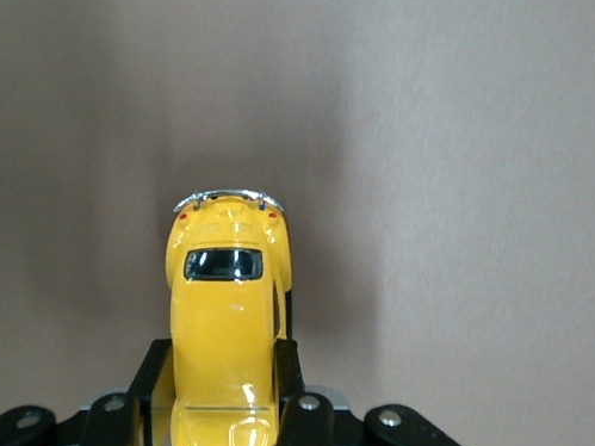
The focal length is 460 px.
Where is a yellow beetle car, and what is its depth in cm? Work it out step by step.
Pixel: (228, 251)
Edges: (171, 330), (287, 330)
Size in pixels = 287 - 171 = 116 px
Physical size ≈ 4.0 cm
Depth = focal length × physical size / size in pixels = 460 × 4.0 / 116 = 15.9 cm
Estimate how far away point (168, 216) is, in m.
0.18
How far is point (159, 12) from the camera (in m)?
0.17
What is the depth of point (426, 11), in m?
0.16
